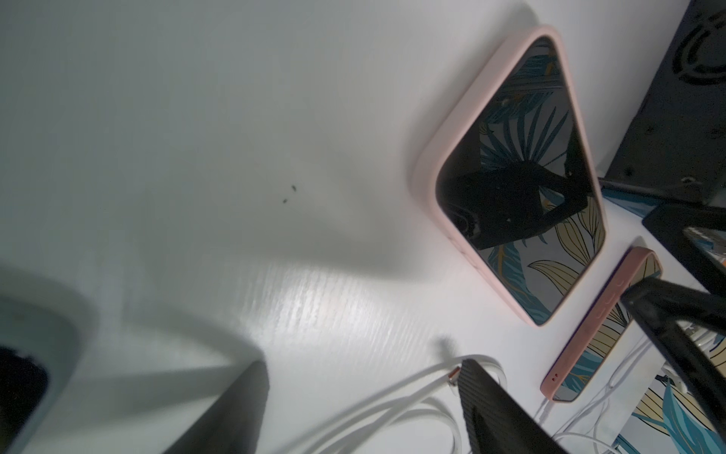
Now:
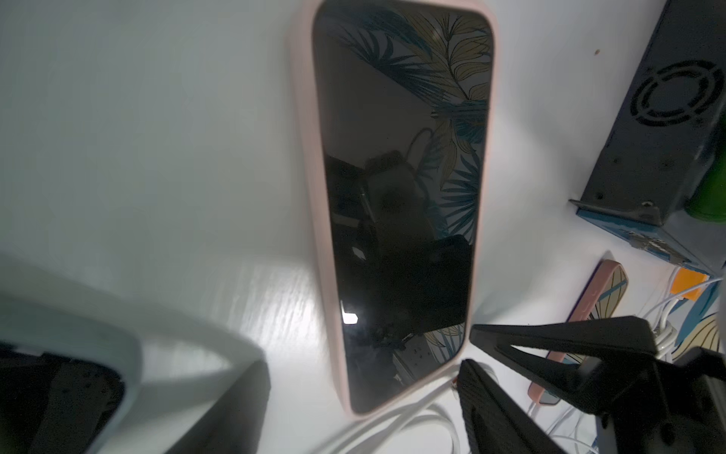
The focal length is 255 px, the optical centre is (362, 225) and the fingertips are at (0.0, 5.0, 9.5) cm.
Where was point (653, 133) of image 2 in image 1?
[700, 94]
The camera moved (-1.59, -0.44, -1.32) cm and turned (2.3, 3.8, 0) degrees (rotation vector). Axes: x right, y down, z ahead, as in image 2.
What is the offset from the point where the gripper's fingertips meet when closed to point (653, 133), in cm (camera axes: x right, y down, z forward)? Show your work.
Match in image 1: (700, 94)
Lens distortion: small, but non-square pixels can throw off triangulation
Depth ~ 16.0 cm
Right of the camera ~ 18.4 cm
Down from the camera ~ -5.5 cm
From the fingertips = (right, down, depth) - fingertips = (18.4, -5.5, 16.0) - (0.0, 5.0, 9.5) = (18.4, -10.5, 6.5) cm
Would closing now pinch that exact spot? no
